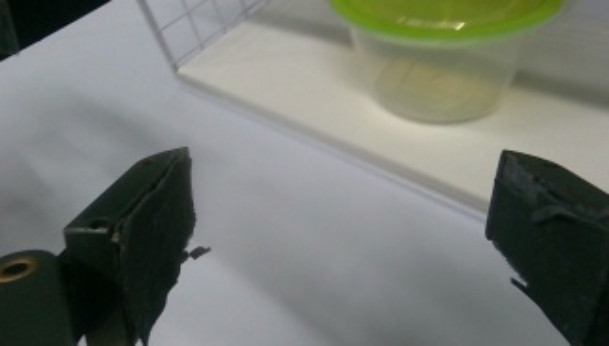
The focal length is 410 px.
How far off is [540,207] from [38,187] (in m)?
0.280

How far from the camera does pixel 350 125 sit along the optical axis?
0.225 meters

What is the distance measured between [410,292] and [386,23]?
0.115m

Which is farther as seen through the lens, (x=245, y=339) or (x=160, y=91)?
(x=160, y=91)

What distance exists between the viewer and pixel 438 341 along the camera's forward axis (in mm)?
158

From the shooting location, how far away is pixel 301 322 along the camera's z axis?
6.79 inches

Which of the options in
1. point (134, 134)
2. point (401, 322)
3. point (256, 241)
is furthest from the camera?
point (134, 134)

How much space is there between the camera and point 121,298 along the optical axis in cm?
6.2

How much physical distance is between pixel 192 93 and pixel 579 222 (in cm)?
27.1

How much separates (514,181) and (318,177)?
5.72 inches

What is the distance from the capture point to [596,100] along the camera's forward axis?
203 mm

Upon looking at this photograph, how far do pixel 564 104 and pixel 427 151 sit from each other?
7.5 cm

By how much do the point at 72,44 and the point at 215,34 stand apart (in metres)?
0.155

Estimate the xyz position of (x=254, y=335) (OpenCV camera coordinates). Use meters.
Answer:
(-0.021, 0.067, 0.172)

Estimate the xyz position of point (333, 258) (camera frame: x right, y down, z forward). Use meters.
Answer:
(0.013, 0.039, 0.190)

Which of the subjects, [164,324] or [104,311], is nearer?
[104,311]

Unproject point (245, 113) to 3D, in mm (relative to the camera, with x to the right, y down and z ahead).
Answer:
(-39, -40, 271)

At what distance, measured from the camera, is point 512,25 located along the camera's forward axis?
15.6cm

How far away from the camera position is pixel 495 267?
17.3 centimetres

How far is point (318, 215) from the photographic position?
0.207 m

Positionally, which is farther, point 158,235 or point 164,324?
point 164,324

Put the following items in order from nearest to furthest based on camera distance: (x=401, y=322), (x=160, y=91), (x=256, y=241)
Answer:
(x=401, y=322) → (x=256, y=241) → (x=160, y=91)

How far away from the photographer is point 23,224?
238mm
